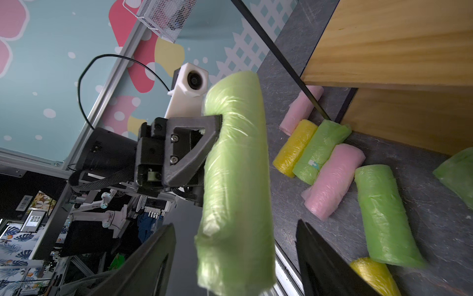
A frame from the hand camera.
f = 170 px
- jaw tip to the lime green roll near 235,179 distance: 3.1 centimeters
